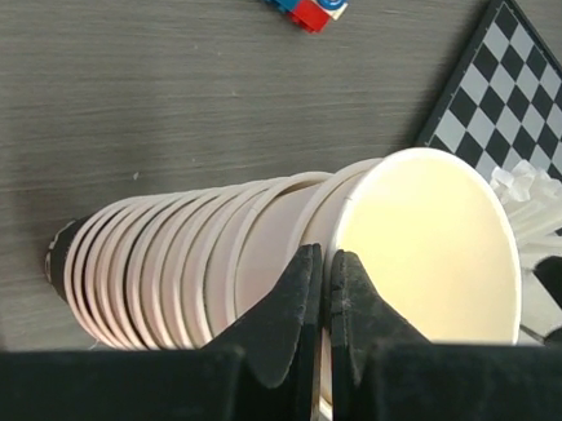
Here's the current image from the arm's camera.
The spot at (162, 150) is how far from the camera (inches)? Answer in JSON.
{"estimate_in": 18}

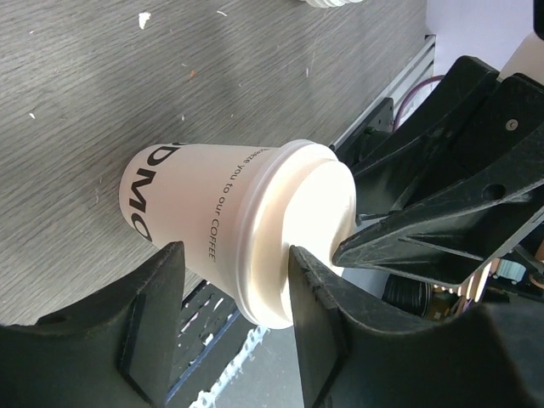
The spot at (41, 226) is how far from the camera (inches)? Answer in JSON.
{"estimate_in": 7}

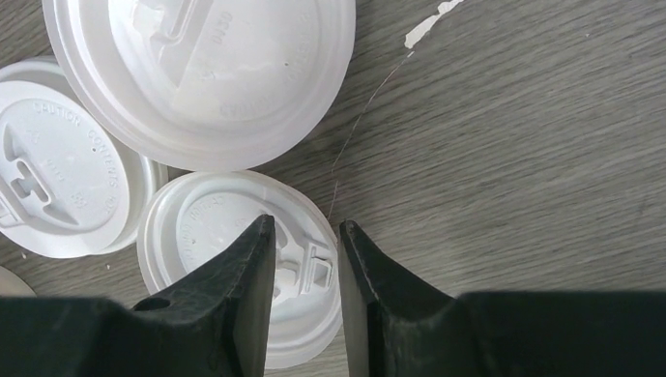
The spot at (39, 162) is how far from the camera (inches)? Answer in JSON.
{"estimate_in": 7}

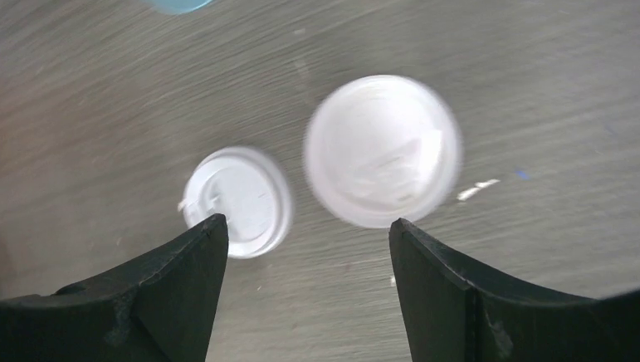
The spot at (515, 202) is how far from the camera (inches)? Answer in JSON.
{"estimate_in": 9}

